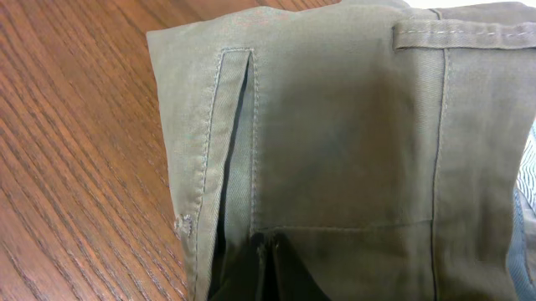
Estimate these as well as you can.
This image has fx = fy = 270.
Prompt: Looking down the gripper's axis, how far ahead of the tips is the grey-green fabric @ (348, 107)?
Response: The axial distance from the jaws to the grey-green fabric @ (348, 107) is 0.069m.

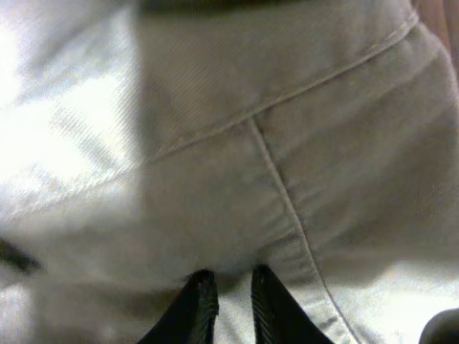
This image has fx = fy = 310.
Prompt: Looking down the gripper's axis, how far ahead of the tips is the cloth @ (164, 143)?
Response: The axial distance from the jaws to the cloth @ (164, 143) is 0.010m.

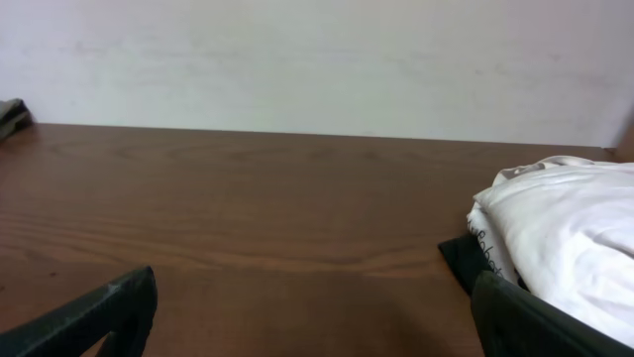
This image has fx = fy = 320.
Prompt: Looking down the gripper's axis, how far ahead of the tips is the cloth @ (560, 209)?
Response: The axial distance from the jaws to the cloth @ (560, 209) is 0.134m.

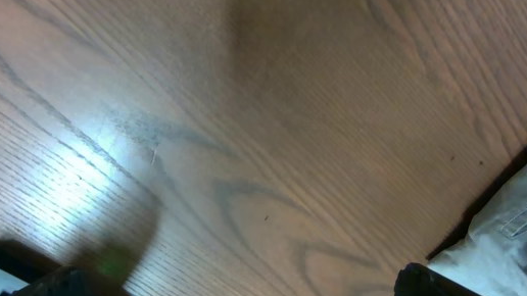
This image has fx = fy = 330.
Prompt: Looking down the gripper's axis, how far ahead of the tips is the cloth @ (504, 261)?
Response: The axial distance from the jaws to the cloth @ (504, 261) is 0.220m.

